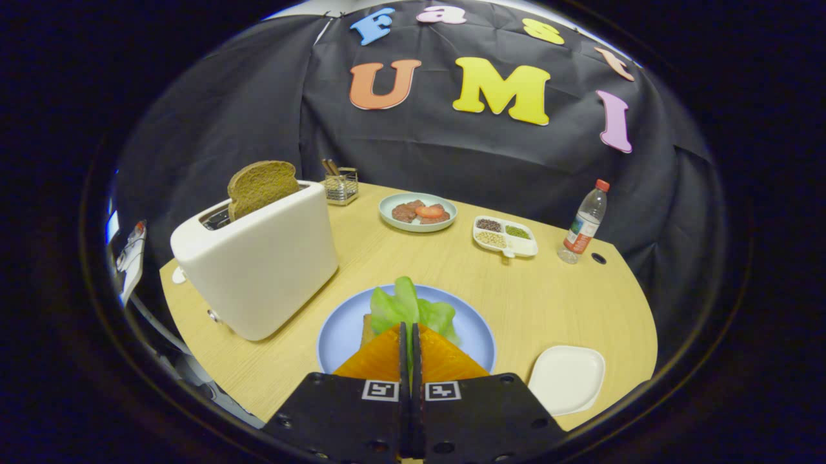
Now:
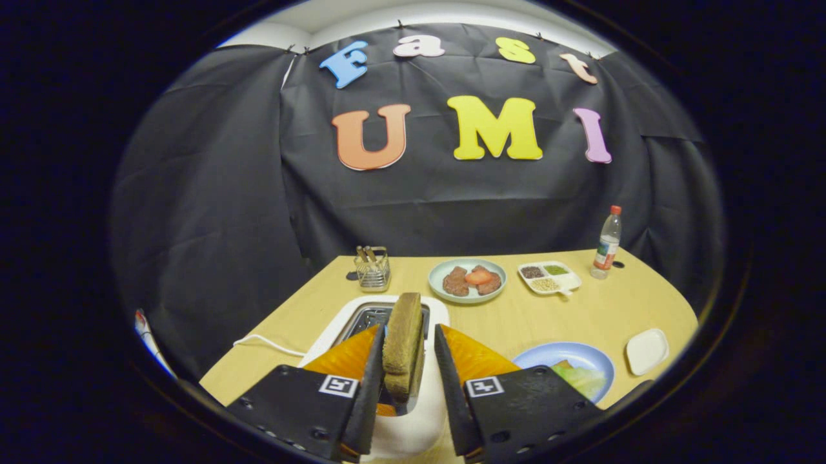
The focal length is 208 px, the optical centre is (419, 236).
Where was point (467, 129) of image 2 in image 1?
[470, 85]
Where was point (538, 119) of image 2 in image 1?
[551, 89]
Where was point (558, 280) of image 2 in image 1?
[511, 240]
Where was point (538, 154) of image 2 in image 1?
[543, 121]
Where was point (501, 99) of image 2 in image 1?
[512, 65]
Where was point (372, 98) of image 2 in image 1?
[389, 53]
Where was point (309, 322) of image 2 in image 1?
hidden
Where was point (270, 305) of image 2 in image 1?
hidden
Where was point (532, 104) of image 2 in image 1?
[546, 74]
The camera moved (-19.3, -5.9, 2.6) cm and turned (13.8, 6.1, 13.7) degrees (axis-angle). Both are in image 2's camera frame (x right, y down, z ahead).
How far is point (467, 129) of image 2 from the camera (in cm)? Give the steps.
Match in image 1: (470, 85)
Lens distortion: too large to triangulate
Depth by eye: about 67.9 cm
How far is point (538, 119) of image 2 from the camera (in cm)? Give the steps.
Match in image 1: (551, 89)
Lens distortion: too large to triangulate
Depth by eye: about 60.4 cm
